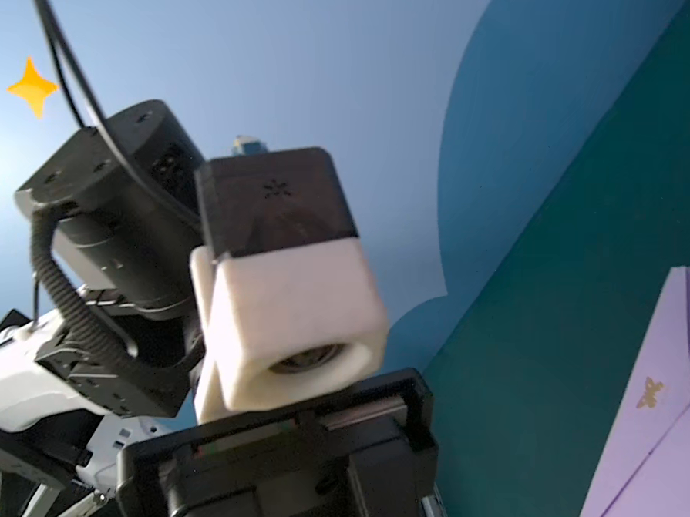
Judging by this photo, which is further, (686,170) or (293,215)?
(686,170)

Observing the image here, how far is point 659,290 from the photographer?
1.457 ft

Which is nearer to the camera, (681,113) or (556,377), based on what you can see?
(556,377)

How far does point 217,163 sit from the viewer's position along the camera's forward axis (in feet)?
0.389

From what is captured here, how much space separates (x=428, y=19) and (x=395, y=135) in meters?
0.134

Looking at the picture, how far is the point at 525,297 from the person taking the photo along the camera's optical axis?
0.622 metres

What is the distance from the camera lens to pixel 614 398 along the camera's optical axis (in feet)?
1.380

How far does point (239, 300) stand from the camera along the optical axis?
10.4 centimetres

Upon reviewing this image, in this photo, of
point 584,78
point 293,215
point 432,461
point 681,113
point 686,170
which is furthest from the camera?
point 584,78

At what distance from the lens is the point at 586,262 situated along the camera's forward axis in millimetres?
555

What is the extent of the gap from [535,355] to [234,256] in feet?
1.651

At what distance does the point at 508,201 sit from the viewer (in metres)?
0.716

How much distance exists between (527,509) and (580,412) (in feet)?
0.302

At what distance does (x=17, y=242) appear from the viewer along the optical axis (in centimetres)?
66.6

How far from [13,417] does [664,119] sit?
2.197 ft

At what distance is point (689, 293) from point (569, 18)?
15.86 inches

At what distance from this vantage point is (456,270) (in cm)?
73.5

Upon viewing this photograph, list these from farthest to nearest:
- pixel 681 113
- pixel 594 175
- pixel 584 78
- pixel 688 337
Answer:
pixel 584 78 > pixel 594 175 > pixel 681 113 > pixel 688 337

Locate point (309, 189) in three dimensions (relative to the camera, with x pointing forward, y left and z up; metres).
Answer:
(0.116, 0.008, 0.014)

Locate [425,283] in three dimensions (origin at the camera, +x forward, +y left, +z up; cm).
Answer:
(73.7, -11.8, -3.4)

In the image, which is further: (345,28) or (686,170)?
(345,28)

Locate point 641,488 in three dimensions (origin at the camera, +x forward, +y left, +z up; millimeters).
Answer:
(356, -214, -154)

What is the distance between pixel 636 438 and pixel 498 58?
47.0 centimetres
